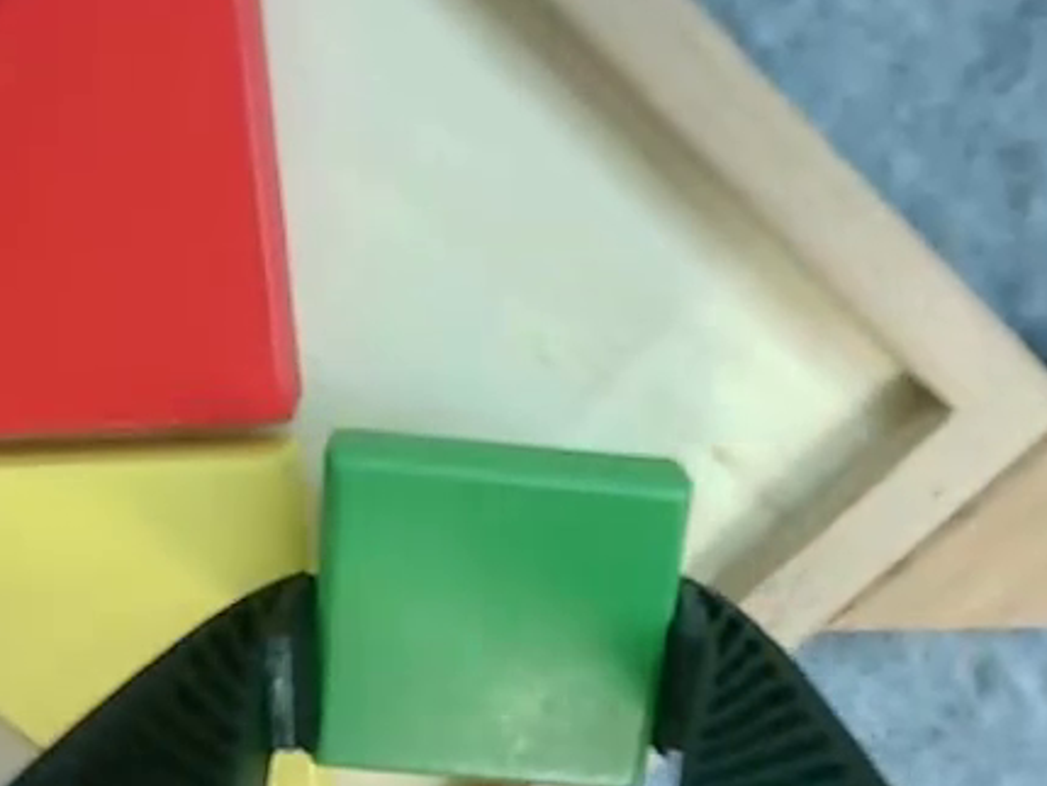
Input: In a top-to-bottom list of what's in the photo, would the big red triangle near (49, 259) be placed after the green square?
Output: No.
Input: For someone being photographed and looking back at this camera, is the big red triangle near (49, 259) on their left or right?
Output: Right.
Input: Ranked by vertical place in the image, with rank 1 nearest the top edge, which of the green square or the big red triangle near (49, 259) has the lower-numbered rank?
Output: The big red triangle.
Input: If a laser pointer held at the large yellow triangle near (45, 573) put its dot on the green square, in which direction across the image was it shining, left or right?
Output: Right.
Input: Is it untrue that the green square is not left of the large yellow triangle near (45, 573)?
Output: No.
